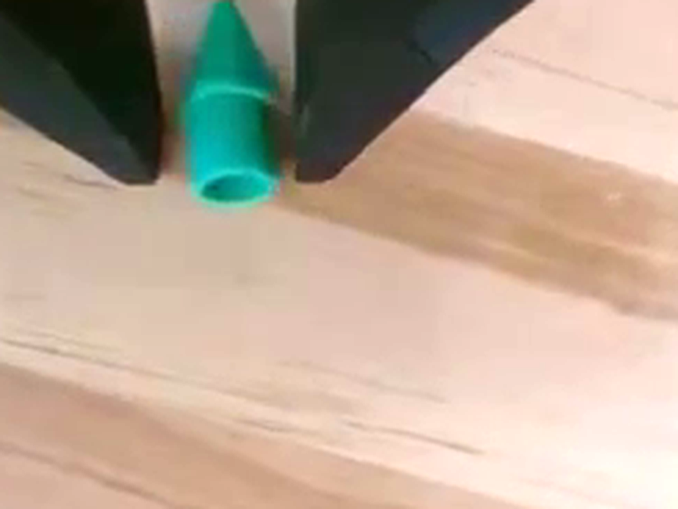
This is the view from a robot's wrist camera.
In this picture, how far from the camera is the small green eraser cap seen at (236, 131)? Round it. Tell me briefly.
Approximately 10 cm.
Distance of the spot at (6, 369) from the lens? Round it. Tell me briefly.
9 cm from the camera.
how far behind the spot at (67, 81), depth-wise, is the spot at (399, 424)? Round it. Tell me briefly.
Depth difference is 2 cm.
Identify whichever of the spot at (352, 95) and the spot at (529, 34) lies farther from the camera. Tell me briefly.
That's the spot at (529, 34).
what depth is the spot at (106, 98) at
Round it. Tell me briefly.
Around 8 cm.
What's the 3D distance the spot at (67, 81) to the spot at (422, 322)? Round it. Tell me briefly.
Roughly 5 cm in a straight line.
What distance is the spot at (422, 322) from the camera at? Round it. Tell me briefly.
Looks like 10 cm.
